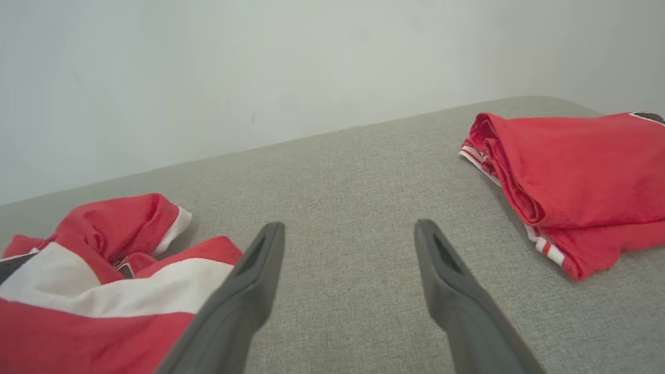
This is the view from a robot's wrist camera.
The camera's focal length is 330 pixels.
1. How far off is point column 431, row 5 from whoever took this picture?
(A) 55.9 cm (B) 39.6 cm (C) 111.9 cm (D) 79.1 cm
(A)
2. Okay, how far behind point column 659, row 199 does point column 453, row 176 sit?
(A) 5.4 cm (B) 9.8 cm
(B)
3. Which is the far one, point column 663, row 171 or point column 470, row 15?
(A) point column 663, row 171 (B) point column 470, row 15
(B)
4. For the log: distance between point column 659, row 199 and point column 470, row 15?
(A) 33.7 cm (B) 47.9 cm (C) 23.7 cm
(B)
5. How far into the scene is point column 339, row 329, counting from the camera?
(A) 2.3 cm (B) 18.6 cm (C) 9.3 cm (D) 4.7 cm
(B)
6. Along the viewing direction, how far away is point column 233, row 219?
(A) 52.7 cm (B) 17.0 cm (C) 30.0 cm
(C)
